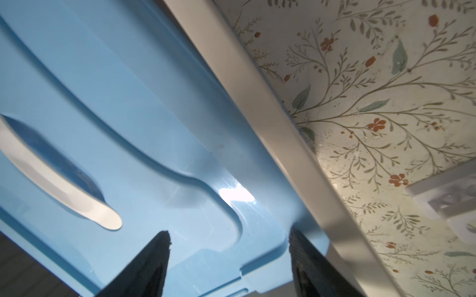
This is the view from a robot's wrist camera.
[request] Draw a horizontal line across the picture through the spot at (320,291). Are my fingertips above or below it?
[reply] In the picture, the fingertips are above the spot at (320,291).
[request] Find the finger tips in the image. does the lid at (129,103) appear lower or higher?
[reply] In the image, the lid at (129,103) appears higher than the finger tips.
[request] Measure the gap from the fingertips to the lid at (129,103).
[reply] Distance from the claw tips to the lid at (129,103) is estimated at 8.5 cm.
